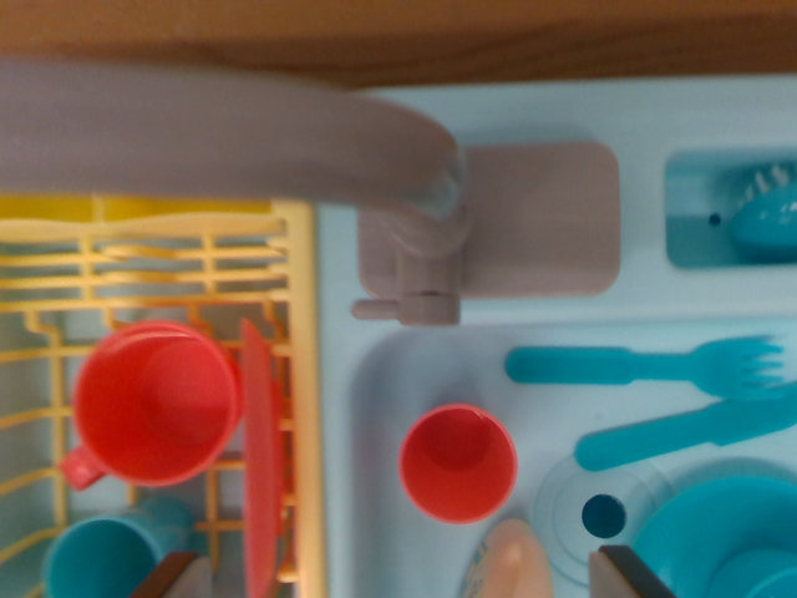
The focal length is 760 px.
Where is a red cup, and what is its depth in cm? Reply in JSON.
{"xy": [458, 462], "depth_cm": 31.4}
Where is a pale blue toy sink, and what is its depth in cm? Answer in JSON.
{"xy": [375, 399], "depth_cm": 29.8}
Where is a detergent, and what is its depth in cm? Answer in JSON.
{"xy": [508, 563], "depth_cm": 27.5}
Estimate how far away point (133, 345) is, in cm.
28.6
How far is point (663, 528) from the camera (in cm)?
30.5
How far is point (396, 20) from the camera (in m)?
0.36
